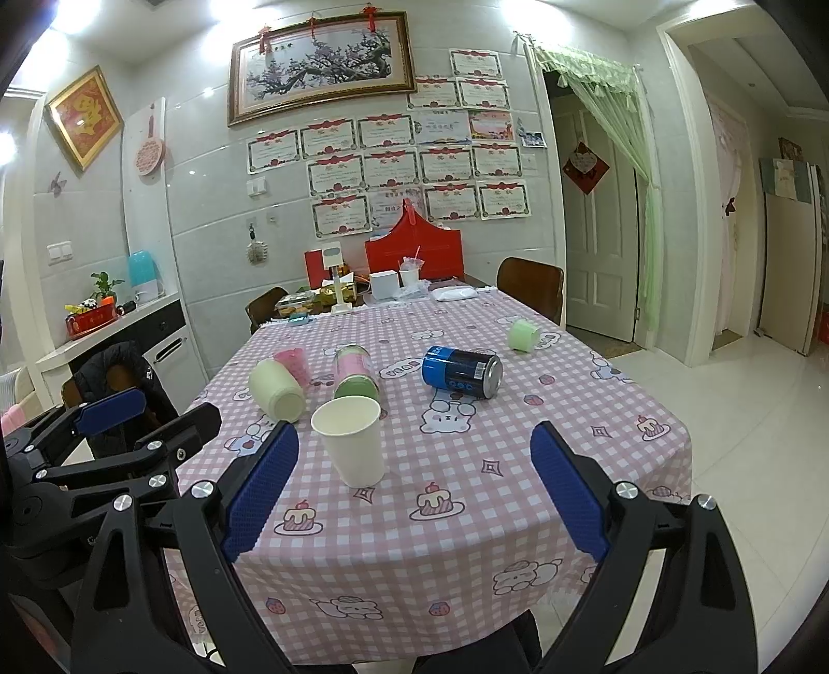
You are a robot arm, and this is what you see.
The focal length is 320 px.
If this were one lens of a stereo pair, which would show the smaller disparity between left and right images: the green cup seen at (522, 338) or the white paper cup seen at (361, 434)? -> the green cup
If you stood facing the lens, would the white paper cup seen at (361, 434) be on your right compared to the green cup seen at (522, 338)? -> yes
If the wrist camera were rolled a half turn about its viewing axis before the shot, which side of the white paper cup seen at (361, 434) would the green cup seen at (522, 338) appear on, left or right? -> left
If the camera faces along -z, as in OpenGL, which would have the smaller z coordinate, the white paper cup seen at (361, 434) or the green cup seen at (522, 338)? -> the green cup
